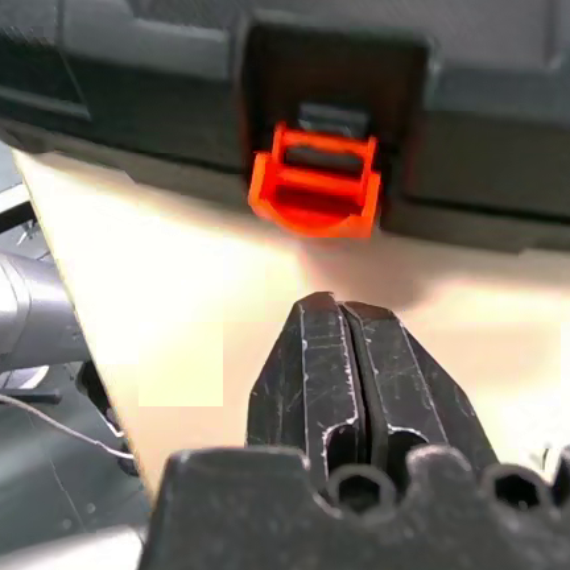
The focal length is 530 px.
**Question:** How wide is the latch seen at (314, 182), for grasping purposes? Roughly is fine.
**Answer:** 29 millimetres

